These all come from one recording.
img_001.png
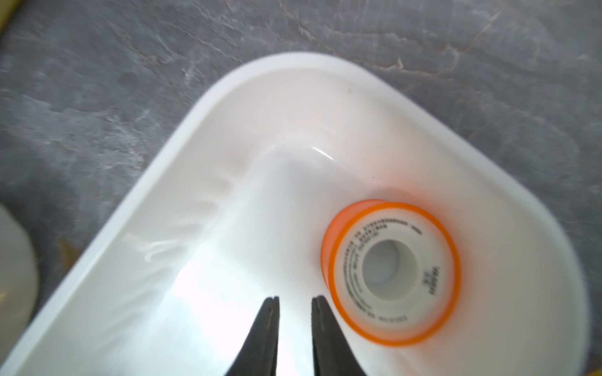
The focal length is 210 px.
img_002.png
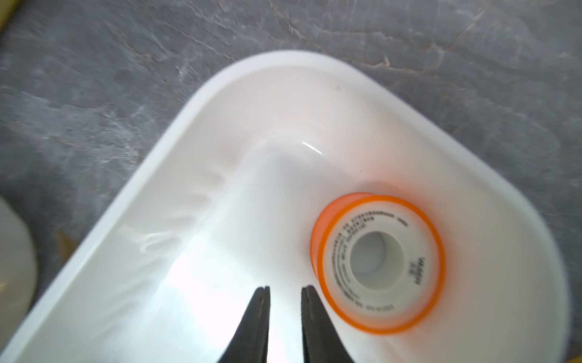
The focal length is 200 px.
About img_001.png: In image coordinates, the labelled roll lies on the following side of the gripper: right.
